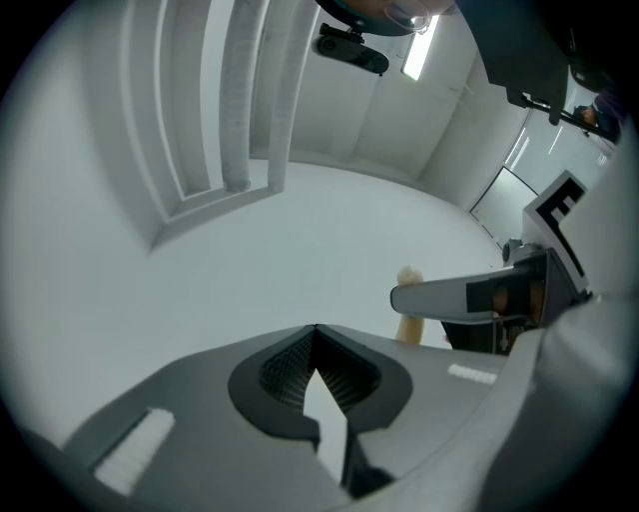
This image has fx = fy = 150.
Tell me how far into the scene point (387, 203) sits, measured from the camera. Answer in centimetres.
100.5 centimetres

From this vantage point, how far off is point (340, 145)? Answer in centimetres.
176.0 centimetres

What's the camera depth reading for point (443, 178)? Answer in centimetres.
204.8 centimetres

